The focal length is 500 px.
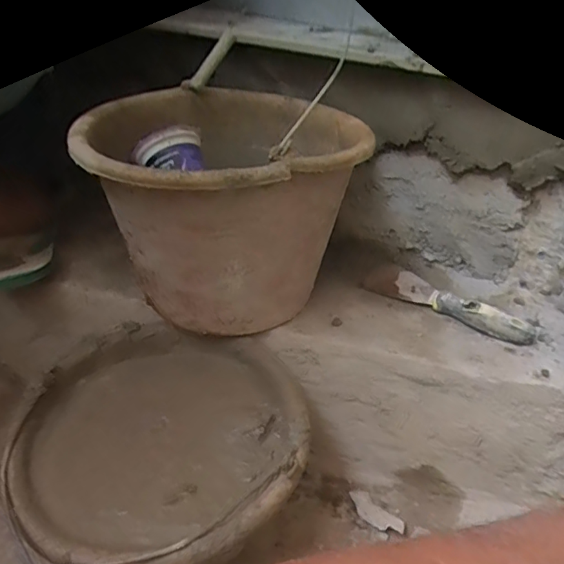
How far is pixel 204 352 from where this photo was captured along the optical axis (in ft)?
1.761

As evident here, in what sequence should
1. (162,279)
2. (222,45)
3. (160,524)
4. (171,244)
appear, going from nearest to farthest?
1. (160,524)
2. (171,244)
3. (162,279)
4. (222,45)

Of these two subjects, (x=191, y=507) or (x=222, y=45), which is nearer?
(x=191, y=507)

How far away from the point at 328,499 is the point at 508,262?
13.47 inches

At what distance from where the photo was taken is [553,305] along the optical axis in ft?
1.838

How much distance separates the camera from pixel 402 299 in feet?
1.917

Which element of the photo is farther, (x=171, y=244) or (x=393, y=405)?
(x=393, y=405)

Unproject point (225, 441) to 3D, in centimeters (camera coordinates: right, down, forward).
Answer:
(-5.1, 14.4, 45.2)

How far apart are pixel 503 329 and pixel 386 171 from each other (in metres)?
0.224

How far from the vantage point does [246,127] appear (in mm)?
599

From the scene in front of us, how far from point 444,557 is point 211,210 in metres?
0.290

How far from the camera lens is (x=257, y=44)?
0.580 m

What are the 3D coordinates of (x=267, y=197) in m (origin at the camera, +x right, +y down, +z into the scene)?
(-0.012, -0.071, 0.417)

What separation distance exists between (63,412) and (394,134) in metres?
0.455

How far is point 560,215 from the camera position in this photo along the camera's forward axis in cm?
52.2

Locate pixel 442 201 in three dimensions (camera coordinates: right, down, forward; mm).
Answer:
(187, -95, 584)

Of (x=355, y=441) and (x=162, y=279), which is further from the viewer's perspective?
(x=355, y=441)

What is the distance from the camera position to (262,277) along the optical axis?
481 mm

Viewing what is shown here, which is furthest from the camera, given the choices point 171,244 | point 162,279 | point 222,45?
point 222,45

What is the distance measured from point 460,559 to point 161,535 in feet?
0.709

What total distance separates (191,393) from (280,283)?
0.501 ft

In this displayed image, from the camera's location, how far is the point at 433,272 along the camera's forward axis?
63.1 cm

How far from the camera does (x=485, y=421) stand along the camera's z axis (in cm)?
51.3
